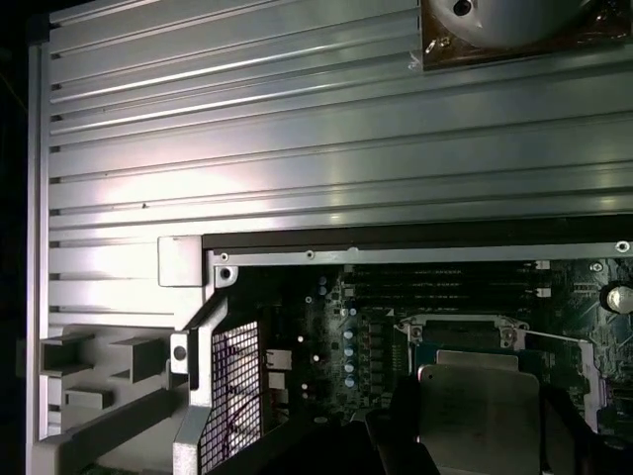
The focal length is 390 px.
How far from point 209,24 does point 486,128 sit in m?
0.28

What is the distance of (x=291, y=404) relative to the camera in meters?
0.31

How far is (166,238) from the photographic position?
20.6 centimetres

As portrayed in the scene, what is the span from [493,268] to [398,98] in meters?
0.15

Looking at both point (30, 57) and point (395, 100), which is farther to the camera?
point (30, 57)

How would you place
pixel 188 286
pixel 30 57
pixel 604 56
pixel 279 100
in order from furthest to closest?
pixel 30 57
pixel 279 100
pixel 604 56
pixel 188 286

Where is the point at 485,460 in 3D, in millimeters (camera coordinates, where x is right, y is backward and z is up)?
(51, -116, -65)

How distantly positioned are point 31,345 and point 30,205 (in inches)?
6.09

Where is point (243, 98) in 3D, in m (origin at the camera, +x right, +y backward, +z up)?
(-0.065, -0.362, 0.136)

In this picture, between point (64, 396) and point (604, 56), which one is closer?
point (604, 56)

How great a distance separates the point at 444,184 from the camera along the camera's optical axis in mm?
307

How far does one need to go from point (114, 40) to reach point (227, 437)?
0.41 meters

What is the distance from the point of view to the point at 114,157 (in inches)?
15.90

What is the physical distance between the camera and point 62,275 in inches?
16.68

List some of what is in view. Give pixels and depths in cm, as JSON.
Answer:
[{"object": "motherboard", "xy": [365, 326], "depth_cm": 30.0}]

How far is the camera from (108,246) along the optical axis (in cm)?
40.1

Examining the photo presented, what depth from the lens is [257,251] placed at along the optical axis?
189mm

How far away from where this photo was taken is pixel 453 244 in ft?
0.54
